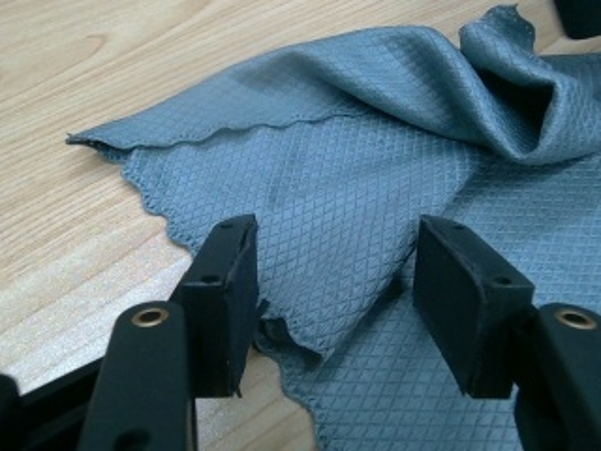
Seen from the camera, the point at (361, 309) lies at a depth of 89 millimetres.
Seen from the camera, the point at (491, 119) lies at a depth of 109 millimetres.
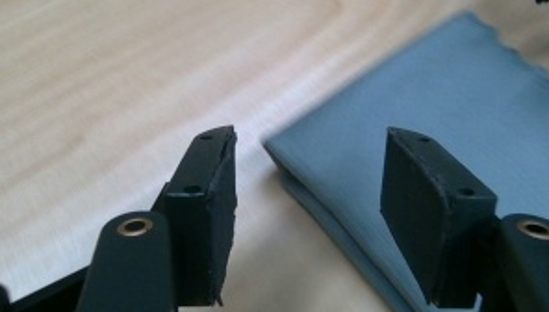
Seen from the camera, the point at (473, 156) lies at a depth of 147 millimetres.
Seen from the camera, the point at (485, 114) lies at a depth of 162 millimetres.
